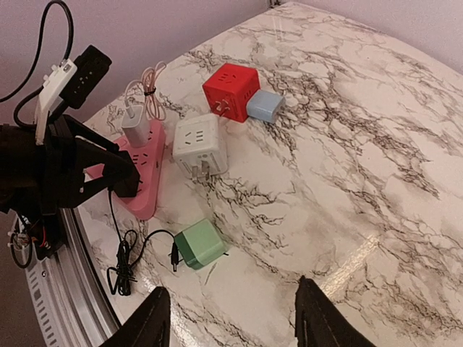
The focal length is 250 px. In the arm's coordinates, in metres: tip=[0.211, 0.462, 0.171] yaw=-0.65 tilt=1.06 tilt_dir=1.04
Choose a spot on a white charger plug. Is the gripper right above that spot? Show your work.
White charger plug: pixel (200, 147)
Where the gripper would land: (261, 310)
Offset right in the picture ≈ -0.051 m
Offset up in the picture ≈ 0.170 m
Picture right, in the arm's axes = (cos(yaw), sin(yaw)) = (cos(-0.65), sin(-0.65)) = (0.796, -0.605)
Picture up, in the arm's axes = (-sin(yaw), cos(yaw)) = (0.605, 0.796)
Move = offset right · picture right + offset up · picture up = -0.051 · (0.796, -0.605) + 0.170 · (0.605, 0.796) = (0.062, 0.166) m
Target = tip + move = (0.211, 0.462) + (0.062, 0.166) = (0.273, 0.628) m
Length of the move = √(0.062² + 0.166²) = 0.177 m
Lined up (within 0.02 m)? 0.177 ≥ 0.02, so no
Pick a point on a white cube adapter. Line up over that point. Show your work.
White cube adapter: pixel (135, 123)
Where the gripper would land: (261, 310)
Offset right in the picture ≈ -0.137 m
Offset up in the picture ≈ 0.215 m
Picture right, in the arm's axes = (cos(yaw), sin(yaw)) = (cos(-0.65), sin(-0.65)) = (0.796, -0.605)
Picture up, in the arm's axes = (-sin(yaw), cos(yaw)) = (0.605, 0.796)
Move = offset right · picture right + offset up · picture up = -0.137 · (0.796, -0.605) + 0.215 · (0.605, 0.796) = (0.021, 0.254) m
Target = tip + move = (0.211, 0.462) + (0.021, 0.254) = (0.232, 0.716) m
Length of the move = √(0.021² + 0.254²) = 0.255 m
Lined up before the move (within 0.02 m)? 0.255 ≥ 0.02, so no
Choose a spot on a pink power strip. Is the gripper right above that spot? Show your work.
Pink power strip: pixel (147, 157)
Where the gripper would land: (261, 310)
Offset right in the picture ≈ -0.137 m
Offset up in the picture ≈ 0.191 m
Picture right, in the arm's axes = (cos(yaw), sin(yaw)) = (cos(-0.65), sin(-0.65)) = (0.796, -0.605)
Picture up, in the arm's axes = (-sin(yaw), cos(yaw)) = (0.605, 0.796)
Move = offset right · picture right + offset up · picture up = -0.137 · (0.796, -0.605) + 0.191 · (0.605, 0.796) = (0.007, 0.235) m
Target = tip + move = (0.211, 0.462) + (0.007, 0.235) = (0.218, 0.697) m
Length of the move = √(0.007² + 0.235²) = 0.235 m
Lined up (within 0.02 m)? 0.235 ≥ 0.02, so no
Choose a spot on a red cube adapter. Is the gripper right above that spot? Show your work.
Red cube adapter: pixel (228, 90)
Where the gripper would land: (261, 310)
Offset right in the picture ≈ -0.015 m
Offset up in the picture ≈ 0.258 m
Picture right, in the arm's axes = (cos(yaw), sin(yaw)) = (cos(-0.65), sin(-0.65)) = (0.796, -0.605)
Picture up, in the arm's axes = (-sin(yaw), cos(yaw)) = (0.605, 0.796)
Move = offset right · picture right + offset up · picture up = -0.015 · (0.796, -0.605) + 0.258 · (0.605, 0.796) = (0.144, 0.214) m
Target = tip + move = (0.211, 0.462) + (0.144, 0.214) = (0.355, 0.676) m
Length of the move = √(0.144² + 0.214²) = 0.258 m
Lined up (within 0.02 m)? 0.258 ≥ 0.02, so no
